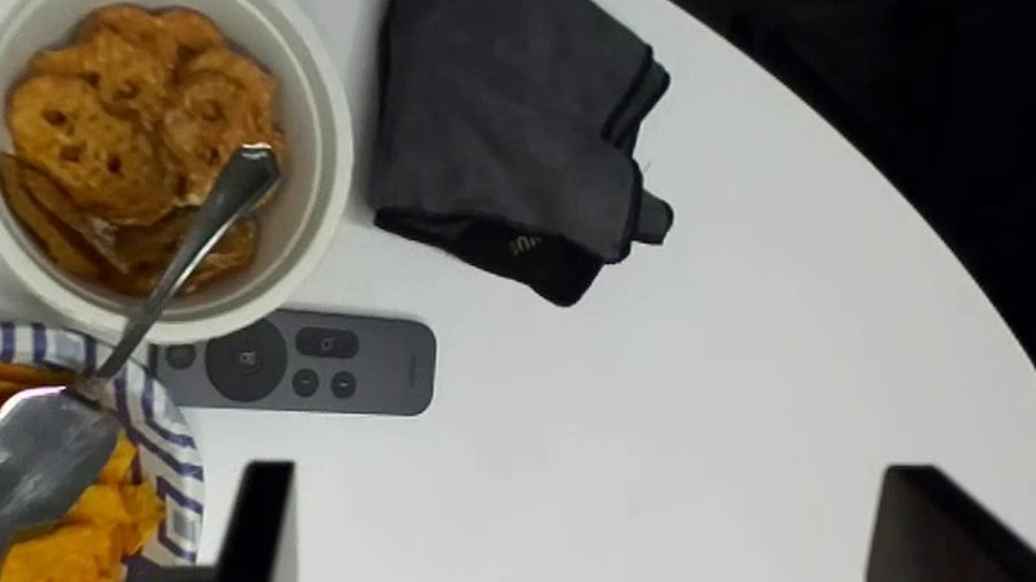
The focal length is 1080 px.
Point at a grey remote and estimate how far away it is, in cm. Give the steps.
Pixel: (342, 364)
Edges: (292, 411), (296, 308)
Size in the image = √((296 − 292)² + (411 − 308)²) = 103 px
Actual size ≈ 4.7 cm
Depth = focal length × actual size ÷ size in the image = 1080 × 4.7 ÷ 103 = 49.3 cm
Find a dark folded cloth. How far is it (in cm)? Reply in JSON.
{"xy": [518, 110], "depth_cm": 51.0}
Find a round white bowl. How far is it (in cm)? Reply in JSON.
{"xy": [323, 126], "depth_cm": 44.2}
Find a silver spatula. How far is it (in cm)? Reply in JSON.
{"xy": [34, 469], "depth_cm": 42.3}
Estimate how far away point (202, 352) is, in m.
0.469
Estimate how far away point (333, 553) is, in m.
0.515
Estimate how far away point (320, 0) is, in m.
0.495
